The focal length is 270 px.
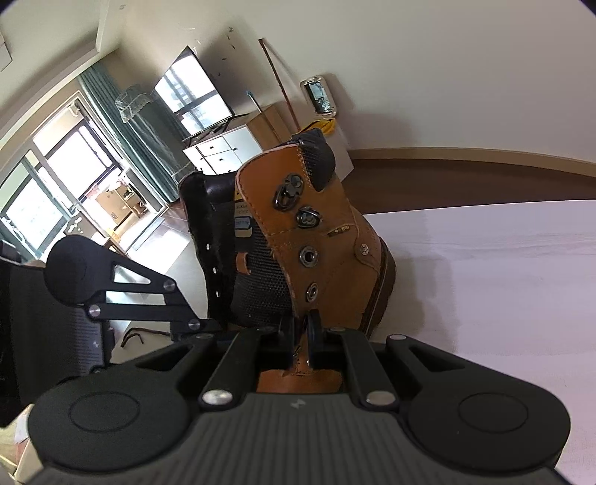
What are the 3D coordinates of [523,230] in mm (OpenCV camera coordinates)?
(216, -20, 202)

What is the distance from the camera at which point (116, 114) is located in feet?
8.638

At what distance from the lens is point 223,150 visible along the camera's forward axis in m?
2.185

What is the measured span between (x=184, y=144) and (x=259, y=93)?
1.588 metres

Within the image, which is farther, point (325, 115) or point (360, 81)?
point (325, 115)

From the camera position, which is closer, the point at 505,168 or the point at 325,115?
the point at 505,168

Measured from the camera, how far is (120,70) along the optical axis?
8.204ft

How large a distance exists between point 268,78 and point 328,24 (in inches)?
26.72

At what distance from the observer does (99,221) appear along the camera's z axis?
12.635 ft

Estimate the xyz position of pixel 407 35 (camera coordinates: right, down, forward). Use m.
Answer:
(0.503, -0.997, 0.921)

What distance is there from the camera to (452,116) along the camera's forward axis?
3.686 feet

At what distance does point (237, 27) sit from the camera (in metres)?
1.398

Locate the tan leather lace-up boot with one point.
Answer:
(328, 239)

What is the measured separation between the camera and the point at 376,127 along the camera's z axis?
1.497 meters

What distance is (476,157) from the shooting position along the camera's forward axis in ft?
3.929

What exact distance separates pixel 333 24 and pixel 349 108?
0.544 meters

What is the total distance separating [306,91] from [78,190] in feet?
14.662

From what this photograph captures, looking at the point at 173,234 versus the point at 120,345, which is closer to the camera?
the point at 120,345
